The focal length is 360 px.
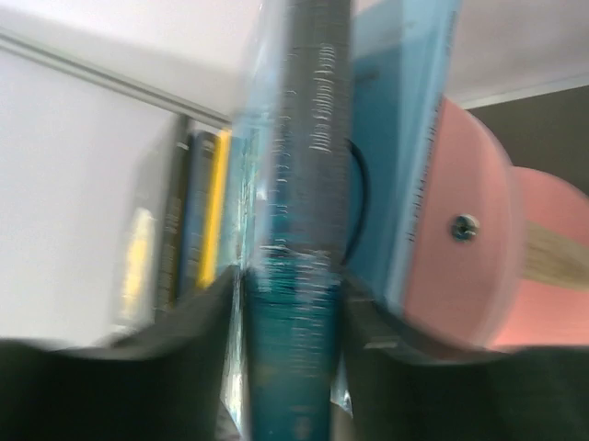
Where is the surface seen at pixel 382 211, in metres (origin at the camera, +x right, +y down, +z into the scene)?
(0.033, -0.004, 0.136)

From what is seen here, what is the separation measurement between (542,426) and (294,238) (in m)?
0.082

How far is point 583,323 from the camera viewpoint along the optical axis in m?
0.242

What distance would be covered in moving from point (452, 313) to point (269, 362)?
0.083 meters

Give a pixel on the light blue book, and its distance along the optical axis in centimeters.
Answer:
(406,111), 13.5 centimeters

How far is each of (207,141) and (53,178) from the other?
1.709 ft

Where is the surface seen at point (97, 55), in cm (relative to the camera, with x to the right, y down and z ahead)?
(-35.6, -30.3, 64.3)

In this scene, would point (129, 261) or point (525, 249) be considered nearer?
point (525, 249)

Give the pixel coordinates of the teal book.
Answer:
(300, 276)

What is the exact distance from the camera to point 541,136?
46.1 cm

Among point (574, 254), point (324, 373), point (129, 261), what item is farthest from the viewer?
point (129, 261)

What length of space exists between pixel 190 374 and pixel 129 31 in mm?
627

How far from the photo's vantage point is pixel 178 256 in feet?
0.991

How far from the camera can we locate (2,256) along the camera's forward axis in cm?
64.7

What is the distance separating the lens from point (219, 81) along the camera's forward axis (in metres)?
0.670

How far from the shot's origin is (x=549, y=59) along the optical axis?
0.434 meters

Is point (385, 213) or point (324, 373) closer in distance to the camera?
point (324, 373)

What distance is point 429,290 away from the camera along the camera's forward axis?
0.498 feet

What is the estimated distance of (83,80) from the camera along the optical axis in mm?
703

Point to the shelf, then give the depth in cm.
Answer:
(459, 248), 14.9 cm
